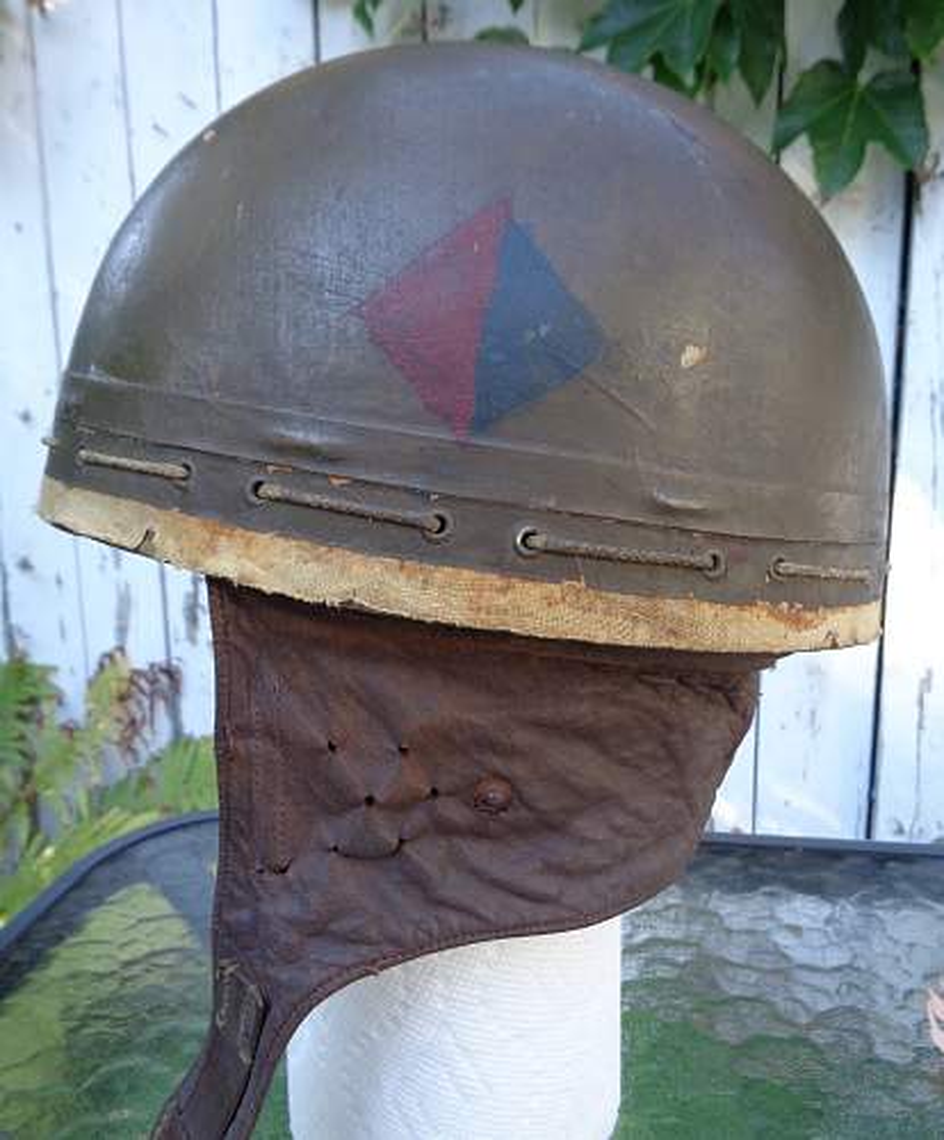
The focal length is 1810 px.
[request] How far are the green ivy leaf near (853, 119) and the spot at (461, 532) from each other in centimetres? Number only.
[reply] 59.5
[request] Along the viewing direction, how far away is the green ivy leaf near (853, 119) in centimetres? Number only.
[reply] 104.9
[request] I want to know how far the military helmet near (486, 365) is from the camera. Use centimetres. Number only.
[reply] 55.3
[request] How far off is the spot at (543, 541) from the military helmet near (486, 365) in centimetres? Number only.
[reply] 5.7
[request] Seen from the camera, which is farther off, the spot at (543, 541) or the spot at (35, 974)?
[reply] spot at (35, 974)
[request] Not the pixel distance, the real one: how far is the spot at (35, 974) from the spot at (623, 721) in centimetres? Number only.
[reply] 44.9
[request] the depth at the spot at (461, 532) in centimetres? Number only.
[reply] 55.7
